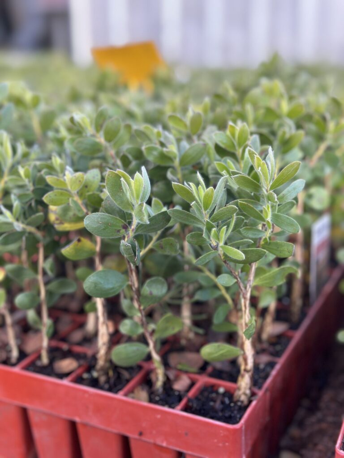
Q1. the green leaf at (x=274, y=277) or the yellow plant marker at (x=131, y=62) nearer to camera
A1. Pretty sure it's the green leaf.

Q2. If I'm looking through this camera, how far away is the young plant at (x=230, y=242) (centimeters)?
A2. I'd estimate 54.7 cm.

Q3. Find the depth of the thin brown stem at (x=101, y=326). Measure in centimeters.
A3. It's about 60.0 cm away.

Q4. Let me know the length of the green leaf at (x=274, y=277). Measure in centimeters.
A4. Estimated 3.1 cm.

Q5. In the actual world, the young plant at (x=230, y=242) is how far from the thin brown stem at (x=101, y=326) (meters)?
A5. ~0.124 m

